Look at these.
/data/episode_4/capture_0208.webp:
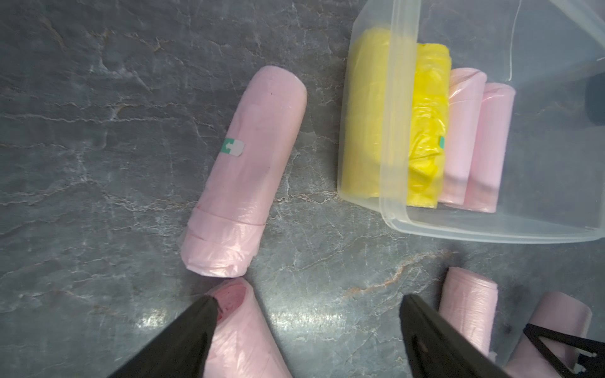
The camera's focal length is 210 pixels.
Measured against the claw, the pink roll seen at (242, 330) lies left.
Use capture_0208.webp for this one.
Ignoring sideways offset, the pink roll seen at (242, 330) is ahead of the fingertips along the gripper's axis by 2.7 cm.
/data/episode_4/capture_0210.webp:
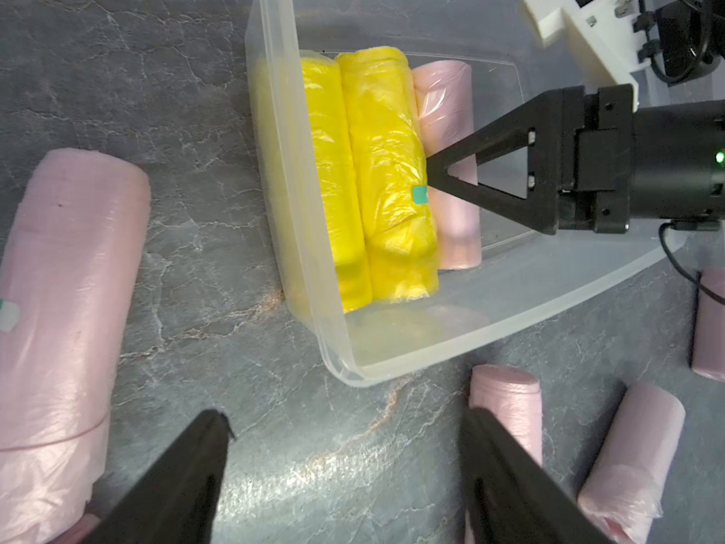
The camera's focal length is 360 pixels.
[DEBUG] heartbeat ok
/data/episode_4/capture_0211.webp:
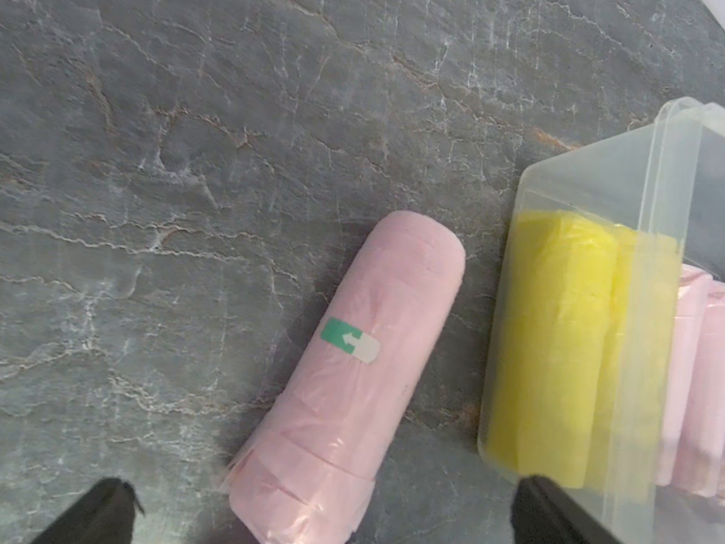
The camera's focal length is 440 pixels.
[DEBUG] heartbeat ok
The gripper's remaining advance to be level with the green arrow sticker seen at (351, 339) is 8.4 cm.
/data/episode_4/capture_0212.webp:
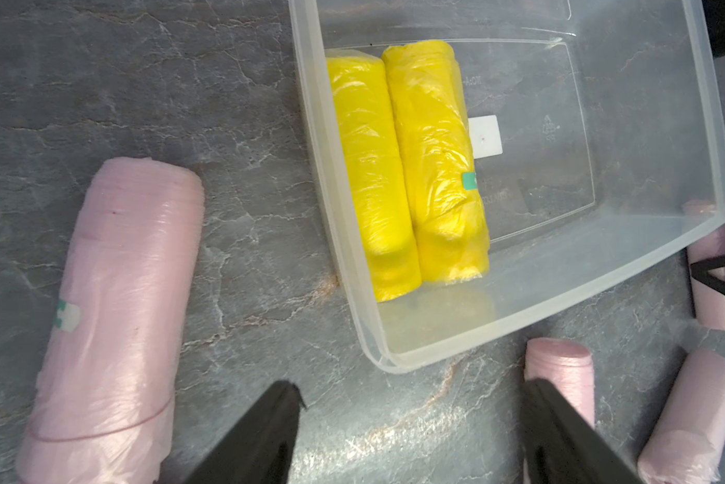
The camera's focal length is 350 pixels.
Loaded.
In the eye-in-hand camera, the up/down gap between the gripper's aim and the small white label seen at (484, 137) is 0.3 cm up.
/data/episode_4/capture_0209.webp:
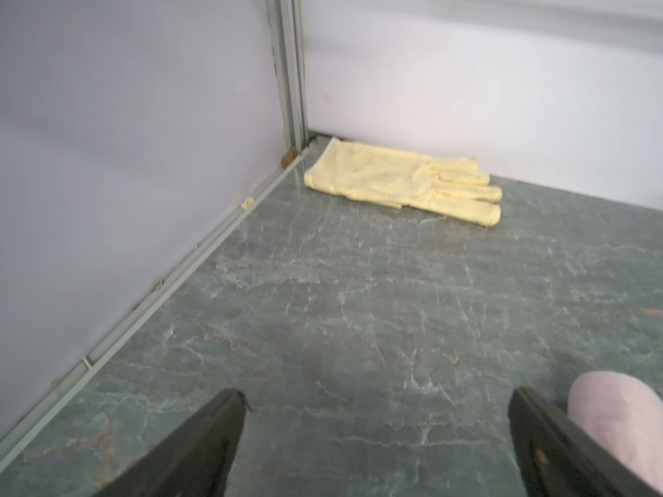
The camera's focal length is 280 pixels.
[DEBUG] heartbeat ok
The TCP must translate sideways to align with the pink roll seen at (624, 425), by 13.3 cm to the right.
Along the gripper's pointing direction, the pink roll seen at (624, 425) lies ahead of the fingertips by 2.7 cm.
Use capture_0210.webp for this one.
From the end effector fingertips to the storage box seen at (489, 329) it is 11.3 cm.
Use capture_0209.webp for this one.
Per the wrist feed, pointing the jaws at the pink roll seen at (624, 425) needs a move down.
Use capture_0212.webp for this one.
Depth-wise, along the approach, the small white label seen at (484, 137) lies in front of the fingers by 21.2 cm.
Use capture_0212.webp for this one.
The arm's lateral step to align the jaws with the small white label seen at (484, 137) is 6.6 cm to the right.
